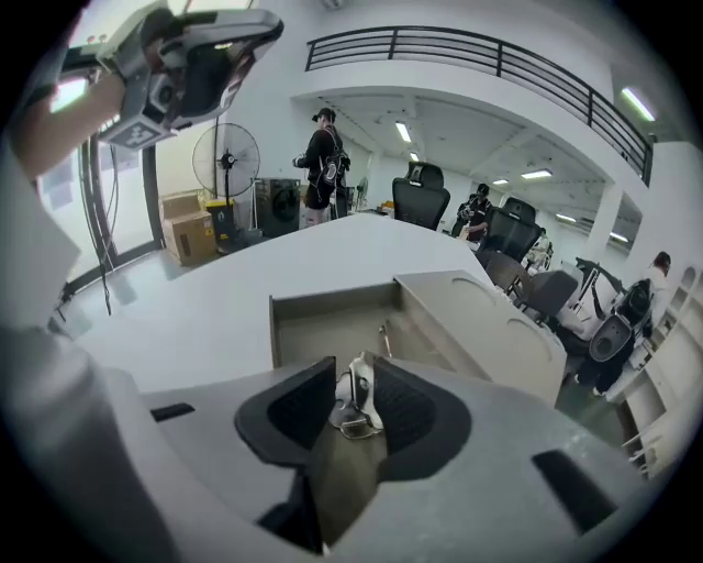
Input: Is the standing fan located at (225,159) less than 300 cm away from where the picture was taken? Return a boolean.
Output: true
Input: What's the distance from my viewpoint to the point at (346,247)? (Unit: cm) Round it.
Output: ~44 cm
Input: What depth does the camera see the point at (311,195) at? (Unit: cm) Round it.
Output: ~166 cm
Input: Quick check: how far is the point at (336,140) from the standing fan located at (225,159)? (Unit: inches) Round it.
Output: ~47 in
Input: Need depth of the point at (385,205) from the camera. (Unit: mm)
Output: ~5580 mm
